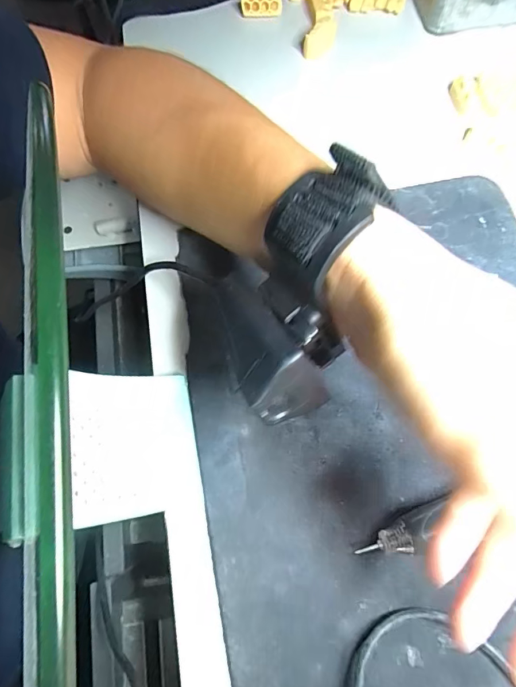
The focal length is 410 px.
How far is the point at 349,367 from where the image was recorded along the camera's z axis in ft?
0.852

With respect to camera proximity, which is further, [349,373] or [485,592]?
[349,373]

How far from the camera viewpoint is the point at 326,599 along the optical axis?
21.8 cm

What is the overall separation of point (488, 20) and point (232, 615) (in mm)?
488

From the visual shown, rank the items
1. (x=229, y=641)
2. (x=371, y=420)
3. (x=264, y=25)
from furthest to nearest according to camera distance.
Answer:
(x=264, y=25), (x=371, y=420), (x=229, y=641)

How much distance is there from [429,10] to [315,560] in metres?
0.426

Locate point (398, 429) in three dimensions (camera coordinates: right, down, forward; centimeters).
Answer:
(8.3, 5.1, 24.6)

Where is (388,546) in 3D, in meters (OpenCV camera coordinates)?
(0.067, 0.105, 0.213)

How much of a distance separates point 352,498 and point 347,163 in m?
0.180

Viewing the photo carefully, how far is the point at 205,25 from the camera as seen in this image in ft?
1.264

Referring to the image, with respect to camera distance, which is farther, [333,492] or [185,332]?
[185,332]

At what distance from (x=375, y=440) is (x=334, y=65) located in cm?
36.7

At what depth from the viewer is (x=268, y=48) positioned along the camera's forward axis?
38.0cm

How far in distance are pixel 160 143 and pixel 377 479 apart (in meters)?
0.215

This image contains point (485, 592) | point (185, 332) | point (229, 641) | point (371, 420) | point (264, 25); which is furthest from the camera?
point (264, 25)

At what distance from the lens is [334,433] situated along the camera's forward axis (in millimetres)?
248

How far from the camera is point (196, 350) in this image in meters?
0.265

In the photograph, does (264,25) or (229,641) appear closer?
(229,641)

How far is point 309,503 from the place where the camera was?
23.4cm

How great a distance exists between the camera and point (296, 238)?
13.9cm

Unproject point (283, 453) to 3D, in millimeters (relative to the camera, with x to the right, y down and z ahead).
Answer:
(15, 65, 244)

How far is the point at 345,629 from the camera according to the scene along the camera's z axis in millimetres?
213
